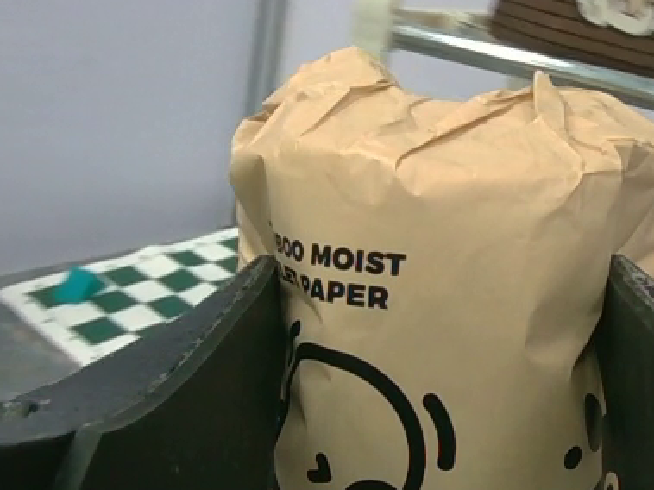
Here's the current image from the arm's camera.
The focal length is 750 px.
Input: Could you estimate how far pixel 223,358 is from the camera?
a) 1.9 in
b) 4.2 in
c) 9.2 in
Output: b)
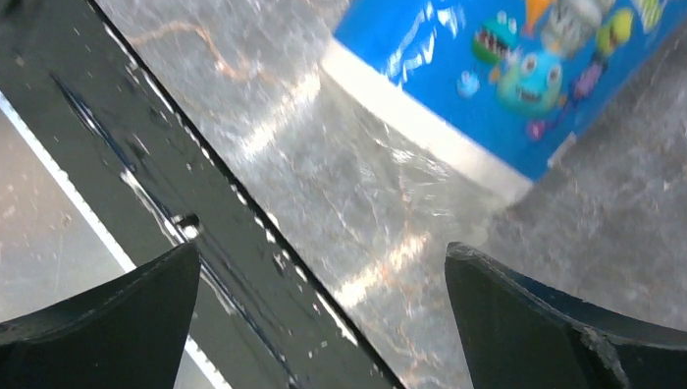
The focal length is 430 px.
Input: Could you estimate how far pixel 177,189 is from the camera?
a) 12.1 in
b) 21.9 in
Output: a)
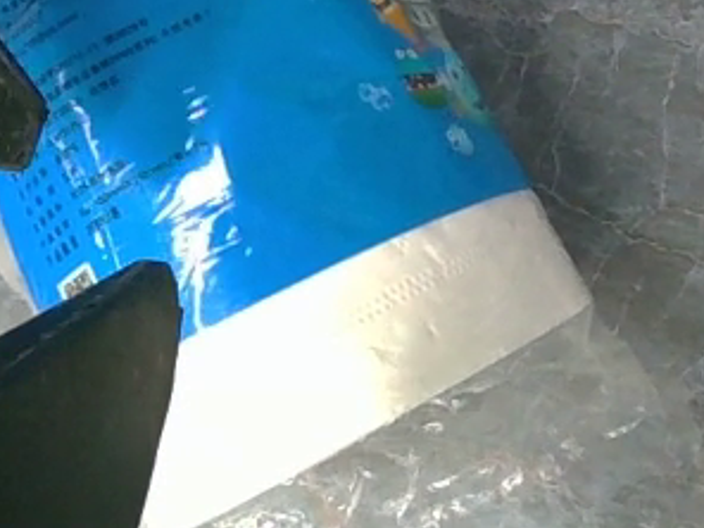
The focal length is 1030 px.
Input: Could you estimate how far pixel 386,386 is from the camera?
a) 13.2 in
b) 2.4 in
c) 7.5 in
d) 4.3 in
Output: c)
